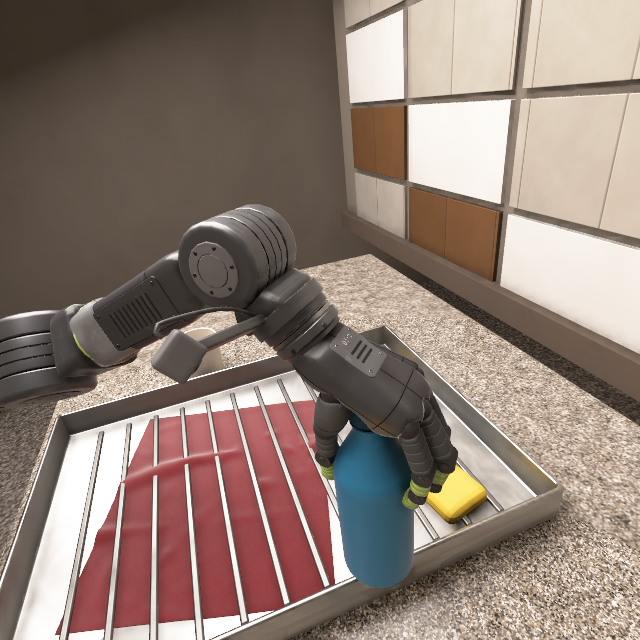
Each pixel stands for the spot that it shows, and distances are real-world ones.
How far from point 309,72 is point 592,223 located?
194.6cm

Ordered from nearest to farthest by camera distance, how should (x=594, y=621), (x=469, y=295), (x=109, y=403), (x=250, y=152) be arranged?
(x=594, y=621) → (x=109, y=403) → (x=469, y=295) → (x=250, y=152)

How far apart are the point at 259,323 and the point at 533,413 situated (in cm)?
62.6

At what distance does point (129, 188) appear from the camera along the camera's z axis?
2.200m

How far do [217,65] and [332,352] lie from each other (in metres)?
2.306

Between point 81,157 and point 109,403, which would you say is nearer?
point 109,403

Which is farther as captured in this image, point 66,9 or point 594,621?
point 66,9

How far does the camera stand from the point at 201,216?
2.383 meters

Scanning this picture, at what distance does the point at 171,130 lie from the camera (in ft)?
7.061

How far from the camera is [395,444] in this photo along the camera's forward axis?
0.332 meters

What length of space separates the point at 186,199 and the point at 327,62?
109.5 cm

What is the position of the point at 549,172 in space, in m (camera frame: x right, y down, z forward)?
(0.503, -0.324, 0.894)

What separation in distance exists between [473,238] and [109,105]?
1895mm

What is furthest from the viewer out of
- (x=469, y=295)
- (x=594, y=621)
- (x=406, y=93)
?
(x=406, y=93)

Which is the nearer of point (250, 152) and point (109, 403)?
point (109, 403)

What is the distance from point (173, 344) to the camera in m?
0.233

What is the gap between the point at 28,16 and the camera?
179.2 centimetres

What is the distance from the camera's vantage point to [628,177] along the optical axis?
0.741 metres

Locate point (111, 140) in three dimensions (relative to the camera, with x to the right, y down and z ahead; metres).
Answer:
(-1.065, -0.917, 2.083)

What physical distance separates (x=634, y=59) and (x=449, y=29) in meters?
0.540

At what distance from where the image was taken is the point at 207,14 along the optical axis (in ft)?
6.557

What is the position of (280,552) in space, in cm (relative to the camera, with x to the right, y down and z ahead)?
(-5.2, 30.8, 54.1)

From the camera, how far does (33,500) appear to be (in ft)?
1.994
